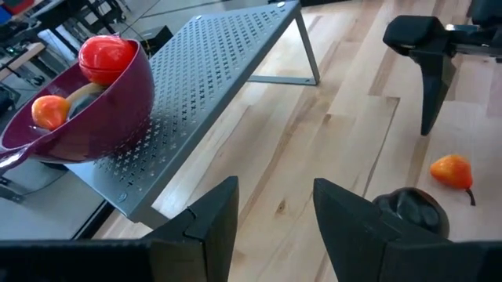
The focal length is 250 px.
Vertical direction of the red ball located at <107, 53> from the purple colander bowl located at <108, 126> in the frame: up
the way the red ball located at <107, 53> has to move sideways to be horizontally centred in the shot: right.
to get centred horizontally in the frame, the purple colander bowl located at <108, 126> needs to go right.
